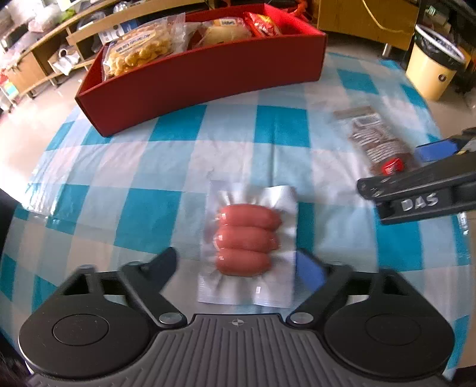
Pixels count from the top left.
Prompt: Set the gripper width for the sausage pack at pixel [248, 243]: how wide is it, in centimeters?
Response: ~6.6 cm

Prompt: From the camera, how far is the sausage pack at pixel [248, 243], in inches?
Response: ~5.6 in

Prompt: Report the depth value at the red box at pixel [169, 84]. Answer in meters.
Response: ~0.199 m

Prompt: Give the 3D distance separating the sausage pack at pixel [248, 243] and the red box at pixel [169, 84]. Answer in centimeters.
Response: ~17.6 cm

